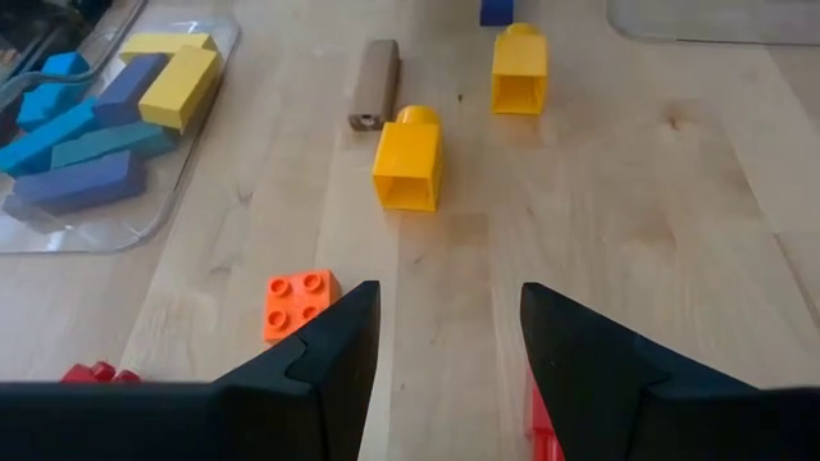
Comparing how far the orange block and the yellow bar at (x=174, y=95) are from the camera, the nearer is the orange block.
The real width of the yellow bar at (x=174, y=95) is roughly 1.3 inches.
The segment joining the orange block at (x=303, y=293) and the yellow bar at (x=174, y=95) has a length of 6.9 inches.
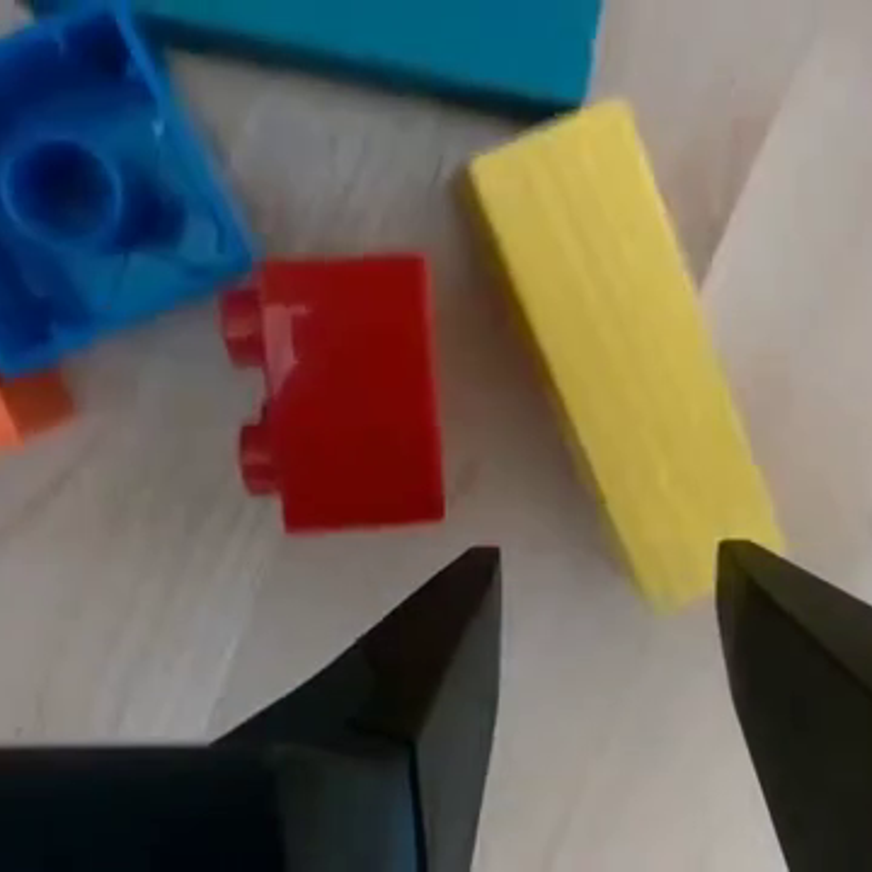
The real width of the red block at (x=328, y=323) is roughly 0.7 inches.
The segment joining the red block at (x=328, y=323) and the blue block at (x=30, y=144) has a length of 1.5 inches.
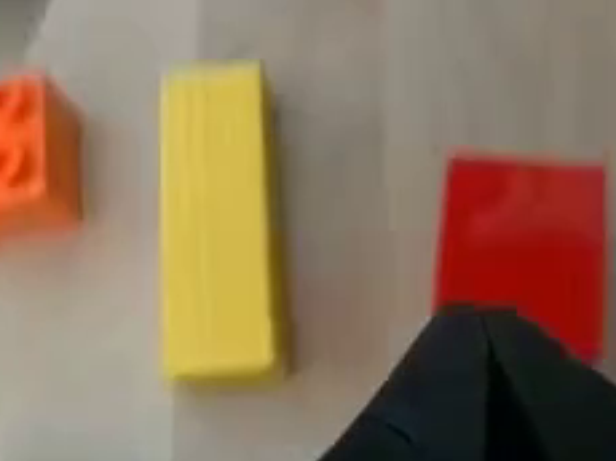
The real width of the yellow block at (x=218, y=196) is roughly 1.0 inches.
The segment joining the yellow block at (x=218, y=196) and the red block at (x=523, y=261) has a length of 2.7 inches.
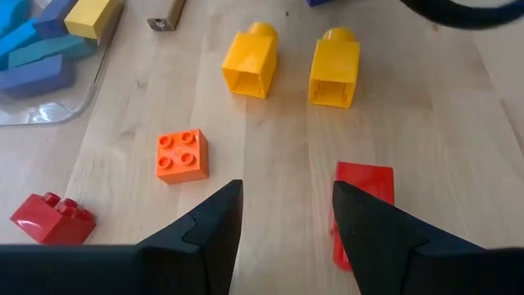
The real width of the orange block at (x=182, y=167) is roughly 1.4 inches.
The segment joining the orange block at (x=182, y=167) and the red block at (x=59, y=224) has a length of 3.2 inches.
